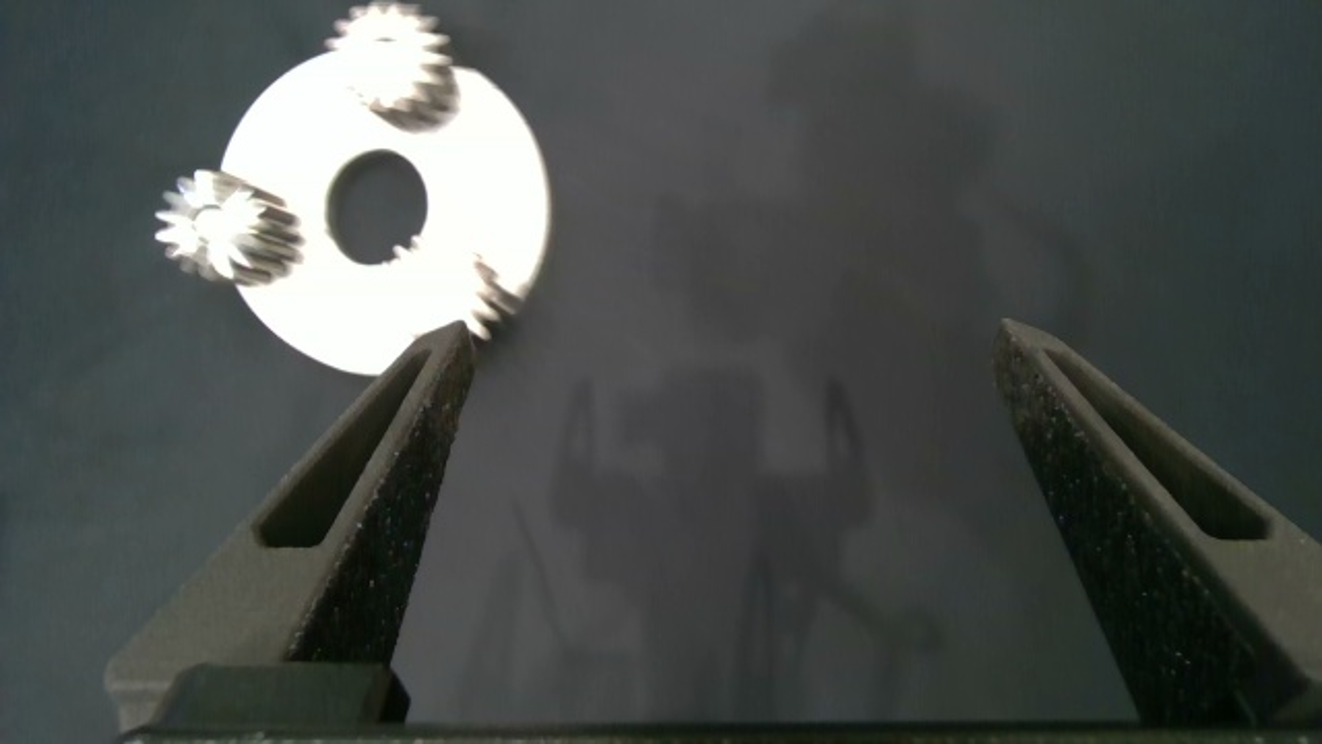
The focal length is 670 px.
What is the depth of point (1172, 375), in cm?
27.5
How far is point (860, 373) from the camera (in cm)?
27.9
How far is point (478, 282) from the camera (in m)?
0.278
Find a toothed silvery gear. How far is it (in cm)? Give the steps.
Position in the image: (232, 238)
Endpoints: (212, 278), (247, 185)
Span in the image = √((247 − 212)² + (278 − 185)²) = 99 px
Real span ≈ 4.0 cm
Depth = focal length × real span / span in the image = 670 × 4.0 / 99 = 27.1 cm
